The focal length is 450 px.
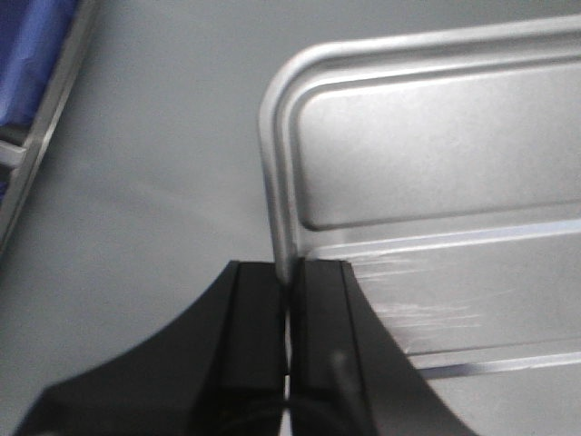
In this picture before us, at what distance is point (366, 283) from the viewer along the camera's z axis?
0.431 feet

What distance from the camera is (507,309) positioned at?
0.453ft

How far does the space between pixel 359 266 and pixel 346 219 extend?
1.5 centimetres

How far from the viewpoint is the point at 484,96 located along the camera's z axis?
117 mm

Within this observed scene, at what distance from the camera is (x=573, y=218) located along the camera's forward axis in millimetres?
129

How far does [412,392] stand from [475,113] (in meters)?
0.079

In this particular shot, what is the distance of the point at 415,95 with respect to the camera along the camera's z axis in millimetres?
117

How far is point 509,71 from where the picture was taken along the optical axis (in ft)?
0.383

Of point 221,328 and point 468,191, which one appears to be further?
point 468,191

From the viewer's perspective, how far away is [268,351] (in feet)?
0.261

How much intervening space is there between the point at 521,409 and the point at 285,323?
8.9 centimetres

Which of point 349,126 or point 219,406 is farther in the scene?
point 349,126

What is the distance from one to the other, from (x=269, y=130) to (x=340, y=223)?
35mm

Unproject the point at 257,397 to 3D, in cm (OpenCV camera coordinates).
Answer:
(-0.4, 3.2, 7.2)

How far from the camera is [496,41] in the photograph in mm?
110

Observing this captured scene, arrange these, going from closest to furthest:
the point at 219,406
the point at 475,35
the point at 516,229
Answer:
the point at 219,406 → the point at 475,35 → the point at 516,229

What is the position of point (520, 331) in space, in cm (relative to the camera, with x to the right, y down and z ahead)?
(7.5, 4.2, 14.0)

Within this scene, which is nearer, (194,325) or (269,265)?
(194,325)

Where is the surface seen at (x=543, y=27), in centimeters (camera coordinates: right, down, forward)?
(6.3, -4.1, 10.8)

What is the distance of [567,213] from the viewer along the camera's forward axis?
0.129 m

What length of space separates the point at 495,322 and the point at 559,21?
0.285 feet

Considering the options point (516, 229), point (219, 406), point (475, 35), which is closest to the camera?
point (219, 406)

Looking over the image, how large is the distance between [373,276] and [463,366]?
0.043 m
